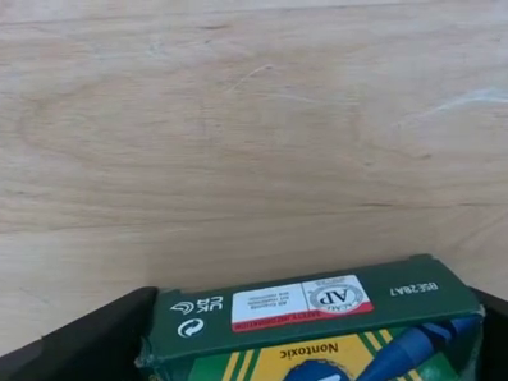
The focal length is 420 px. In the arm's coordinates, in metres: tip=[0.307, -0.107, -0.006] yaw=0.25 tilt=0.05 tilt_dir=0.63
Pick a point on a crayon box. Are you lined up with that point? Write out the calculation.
Crayon box: pixel (310, 371)
Where the gripper would land: (306, 306)
Error right in the image ~ -0.003 m
Error up in the image ~ 0.000 m
Image right, in the arm's axes = (cos(yaw), sin(yaw)) = (cos(0.25), sin(0.25)) = (0.969, 0.247)
Image up, in the arm's axes = (-sin(yaw), cos(yaw)) = (-0.247, 0.969)
Move = error right * image right + error up * image up = -0.003 * (0.969, 0.247) + 0.000 * (-0.247, 0.969) = (-0.003, -0.001) m
New position = tip + move = (0.307, -0.107) + (-0.003, -0.001) = (0.304, -0.108) m
Distance to move = sqrt((-0.003)**2 + (-0.001)**2) = 0.003 m
Lined up (within 0.02 m)? 0.003 < 0.02, so yes
